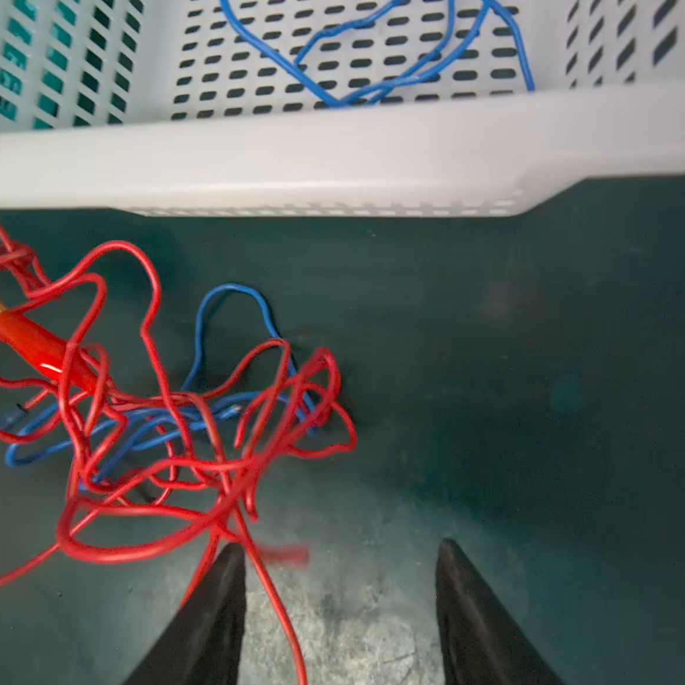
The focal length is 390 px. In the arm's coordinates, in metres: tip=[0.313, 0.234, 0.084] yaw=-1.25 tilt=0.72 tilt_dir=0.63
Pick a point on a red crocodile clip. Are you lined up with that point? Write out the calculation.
Red crocodile clip: pixel (38, 350)
Where the gripper would land if lowered straight down: (379, 508)
Error right in the picture ≈ -0.124 m
Error up in the picture ≈ 0.058 m
Picture right, in the arm's axes = (cos(yaw), sin(yaw)) = (cos(-1.25), sin(-1.25)) = (0.315, -0.949)
Picture up, in the arm's axes = (-sin(yaw), cos(yaw)) = (0.949, 0.315)
Move = error right × picture right + error up × picture up = -0.124 × (0.315, -0.949) + 0.058 × (0.949, 0.315) = (0.016, 0.136) m
Goal = tip + move = (0.313, 0.234) + (0.016, 0.136) = (0.329, 0.370) m
Length of the move = √(0.016² + 0.136²) = 0.137 m
Lined up (within 0.02 m)? 0.137 ≥ 0.02, so no
